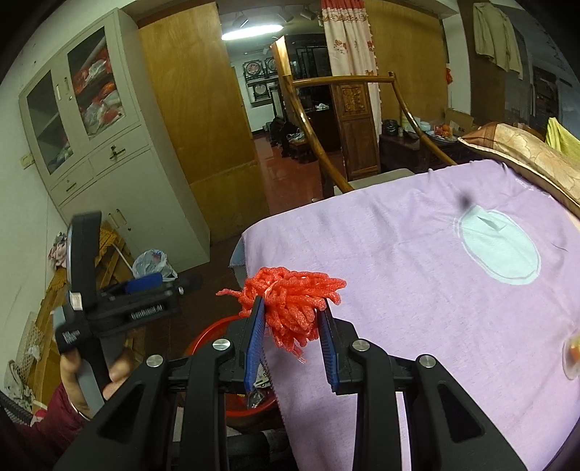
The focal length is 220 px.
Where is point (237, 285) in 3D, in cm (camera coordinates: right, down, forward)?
(-31.6, 22.5, 127.6)

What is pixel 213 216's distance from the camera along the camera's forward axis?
5.450 ft

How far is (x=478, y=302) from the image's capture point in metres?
0.165

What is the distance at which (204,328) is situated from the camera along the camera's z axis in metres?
1.061

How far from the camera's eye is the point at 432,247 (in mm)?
228

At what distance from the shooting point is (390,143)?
60.61 inches

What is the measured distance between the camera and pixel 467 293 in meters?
0.176

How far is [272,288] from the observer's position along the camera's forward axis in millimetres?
130

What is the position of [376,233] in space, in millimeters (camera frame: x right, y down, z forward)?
(102, -16, 257)

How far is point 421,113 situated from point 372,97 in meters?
0.667

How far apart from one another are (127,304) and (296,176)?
2675 mm

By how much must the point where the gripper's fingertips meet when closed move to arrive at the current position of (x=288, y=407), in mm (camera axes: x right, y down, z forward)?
(-3, 92, 17)

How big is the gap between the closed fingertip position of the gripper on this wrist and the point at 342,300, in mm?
84

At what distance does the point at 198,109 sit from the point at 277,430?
161.5 cm

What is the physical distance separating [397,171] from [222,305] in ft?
3.754

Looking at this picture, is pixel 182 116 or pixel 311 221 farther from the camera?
pixel 182 116

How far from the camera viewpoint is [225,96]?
118.8cm

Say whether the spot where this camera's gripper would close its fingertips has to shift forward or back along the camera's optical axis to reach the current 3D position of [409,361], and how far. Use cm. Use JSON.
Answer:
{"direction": "back", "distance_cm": 6.0}

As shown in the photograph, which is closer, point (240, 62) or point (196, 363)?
point (196, 363)

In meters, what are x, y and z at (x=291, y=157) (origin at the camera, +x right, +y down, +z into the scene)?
(-0.002, -1.405, 3.327)

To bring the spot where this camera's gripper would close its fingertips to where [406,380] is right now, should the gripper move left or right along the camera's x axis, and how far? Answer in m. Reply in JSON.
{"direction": "right", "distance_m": 0.040}

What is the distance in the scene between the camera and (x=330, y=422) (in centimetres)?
12.4

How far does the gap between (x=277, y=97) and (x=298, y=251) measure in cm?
403.7

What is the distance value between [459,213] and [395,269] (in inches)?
6.41

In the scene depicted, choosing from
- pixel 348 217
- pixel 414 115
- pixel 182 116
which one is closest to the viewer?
pixel 348 217

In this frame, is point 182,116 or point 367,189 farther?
point 182,116

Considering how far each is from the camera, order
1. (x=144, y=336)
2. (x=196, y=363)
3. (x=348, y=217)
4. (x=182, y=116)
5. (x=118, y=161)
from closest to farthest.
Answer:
(x=196, y=363)
(x=348, y=217)
(x=118, y=161)
(x=144, y=336)
(x=182, y=116)
